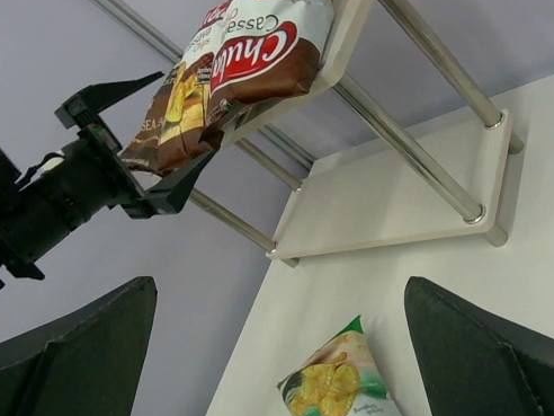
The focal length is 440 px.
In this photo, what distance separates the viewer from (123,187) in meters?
0.420

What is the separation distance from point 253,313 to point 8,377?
93.0 cm

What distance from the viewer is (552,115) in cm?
63.5

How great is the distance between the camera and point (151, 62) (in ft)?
3.224

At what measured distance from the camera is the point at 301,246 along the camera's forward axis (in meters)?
0.849

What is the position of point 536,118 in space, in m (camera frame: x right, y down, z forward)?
(0.389, -0.133, 0.656)

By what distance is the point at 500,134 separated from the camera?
605mm

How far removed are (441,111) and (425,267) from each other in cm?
34.4

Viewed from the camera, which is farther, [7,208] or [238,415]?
[238,415]

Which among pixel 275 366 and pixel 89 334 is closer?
pixel 89 334

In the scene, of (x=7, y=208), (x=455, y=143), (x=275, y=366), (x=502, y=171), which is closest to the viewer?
(x=7, y=208)

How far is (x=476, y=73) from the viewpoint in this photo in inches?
29.46

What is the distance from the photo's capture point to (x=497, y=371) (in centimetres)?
8.3

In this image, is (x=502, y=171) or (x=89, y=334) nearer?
(x=89, y=334)

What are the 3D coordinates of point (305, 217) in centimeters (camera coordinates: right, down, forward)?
(5.8, 1.9, 90.0)

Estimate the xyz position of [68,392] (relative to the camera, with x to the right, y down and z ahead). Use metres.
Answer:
(-0.042, 0.038, 0.088)

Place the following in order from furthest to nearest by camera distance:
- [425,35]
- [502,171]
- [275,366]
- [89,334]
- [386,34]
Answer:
[275,366]
[386,34]
[502,171]
[425,35]
[89,334]

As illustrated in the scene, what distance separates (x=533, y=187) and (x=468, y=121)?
142 mm

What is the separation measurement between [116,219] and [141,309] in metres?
0.818

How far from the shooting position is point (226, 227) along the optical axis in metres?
1.035

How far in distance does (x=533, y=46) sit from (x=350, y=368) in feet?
1.808

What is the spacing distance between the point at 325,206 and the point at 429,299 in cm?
73.9

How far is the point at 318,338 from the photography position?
30.00 inches
